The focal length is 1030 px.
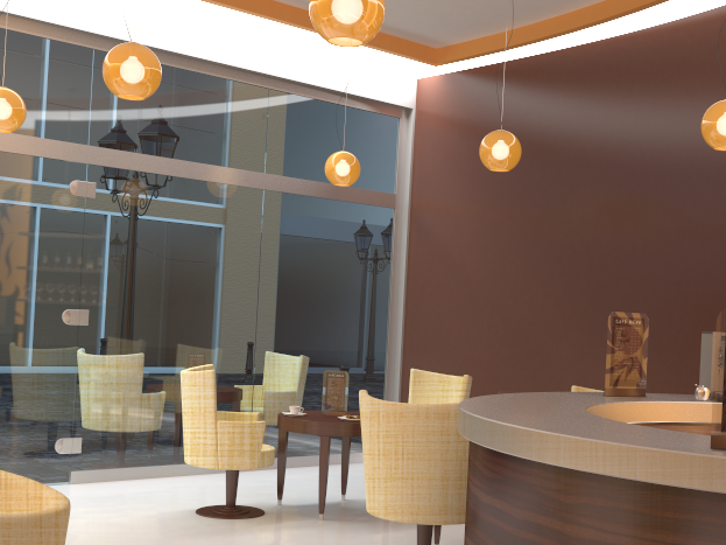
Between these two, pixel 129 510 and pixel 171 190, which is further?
pixel 171 190

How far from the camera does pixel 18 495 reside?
256 centimetres

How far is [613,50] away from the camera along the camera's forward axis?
8.36 meters

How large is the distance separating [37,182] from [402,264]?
3681 millimetres

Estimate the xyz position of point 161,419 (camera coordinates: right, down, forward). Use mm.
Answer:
(-1665, 1219, 8664)

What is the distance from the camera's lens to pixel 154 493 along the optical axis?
7.94 meters

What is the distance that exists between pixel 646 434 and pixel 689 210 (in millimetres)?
4660

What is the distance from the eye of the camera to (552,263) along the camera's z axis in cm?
876

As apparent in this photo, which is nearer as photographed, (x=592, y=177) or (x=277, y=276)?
(x=592, y=177)

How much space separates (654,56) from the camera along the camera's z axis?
797 centimetres

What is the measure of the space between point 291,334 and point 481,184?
2.22m

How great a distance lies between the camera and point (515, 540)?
3395 millimetres

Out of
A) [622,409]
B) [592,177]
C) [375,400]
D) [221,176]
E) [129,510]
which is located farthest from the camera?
[221,176]

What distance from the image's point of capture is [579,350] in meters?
8.44

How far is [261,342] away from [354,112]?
7.86 feet

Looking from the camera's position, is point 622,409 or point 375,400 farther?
point 375,400

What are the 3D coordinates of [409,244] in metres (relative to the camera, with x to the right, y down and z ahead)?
(0.47, -0.28, 10.26)

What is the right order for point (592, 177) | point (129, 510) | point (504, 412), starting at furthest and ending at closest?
point (592, 177)
point (129, 510)
point (504, 412)

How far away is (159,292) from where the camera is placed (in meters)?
8.66

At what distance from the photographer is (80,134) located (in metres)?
8.24

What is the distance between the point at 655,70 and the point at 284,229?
11.6 feet

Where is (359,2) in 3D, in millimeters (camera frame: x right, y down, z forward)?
(-11, -1023, 3975)

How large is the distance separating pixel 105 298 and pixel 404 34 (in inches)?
141
